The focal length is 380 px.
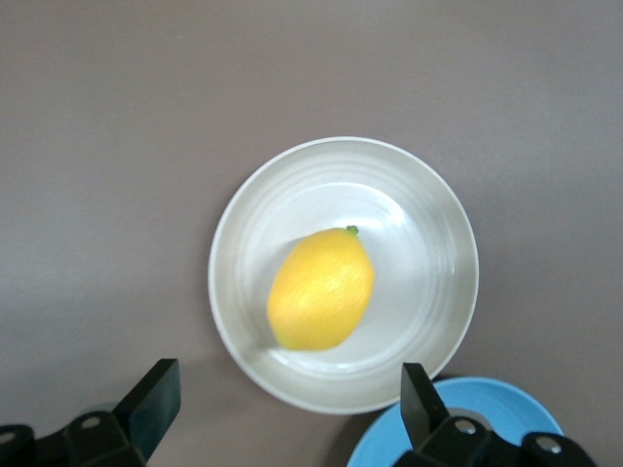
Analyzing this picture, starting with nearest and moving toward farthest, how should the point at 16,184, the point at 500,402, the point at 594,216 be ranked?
the point at 16,184
the point at 500,402
the point at 594,216

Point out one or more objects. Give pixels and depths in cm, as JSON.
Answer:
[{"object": "lemon", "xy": [321, 288], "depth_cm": 22.2}]

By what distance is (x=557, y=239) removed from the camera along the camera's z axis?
0.322 meters

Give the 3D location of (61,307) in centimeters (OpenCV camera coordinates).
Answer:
(-17.4, 4.8, 25.8)

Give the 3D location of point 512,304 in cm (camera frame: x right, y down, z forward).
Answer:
(16.5, 5.5, 31.4)

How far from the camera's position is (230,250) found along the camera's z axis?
0.261m

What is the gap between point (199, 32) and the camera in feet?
0.908

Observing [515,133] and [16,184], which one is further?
[515,133]

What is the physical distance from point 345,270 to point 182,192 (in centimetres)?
13.4

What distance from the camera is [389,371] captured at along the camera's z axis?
0.921ft

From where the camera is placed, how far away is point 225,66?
0.279 meters

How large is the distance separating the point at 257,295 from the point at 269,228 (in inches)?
1.93

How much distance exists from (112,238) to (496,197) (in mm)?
301

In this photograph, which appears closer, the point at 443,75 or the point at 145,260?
the point at 145,260

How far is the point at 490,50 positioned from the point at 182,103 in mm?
255

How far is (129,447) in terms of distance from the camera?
8.7 cm

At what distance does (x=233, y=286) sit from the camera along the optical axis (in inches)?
10.38

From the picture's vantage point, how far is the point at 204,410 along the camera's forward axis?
27.2cm
